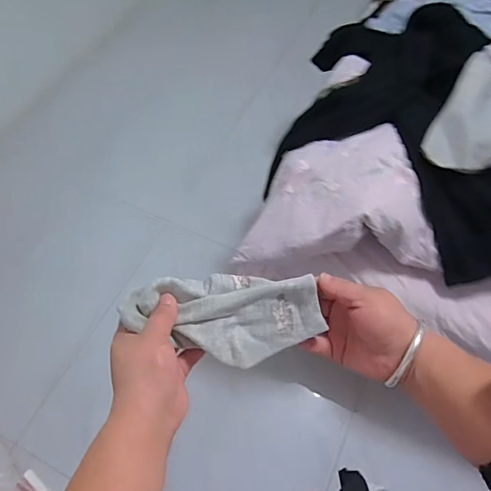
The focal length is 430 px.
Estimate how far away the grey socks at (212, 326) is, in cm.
37.7
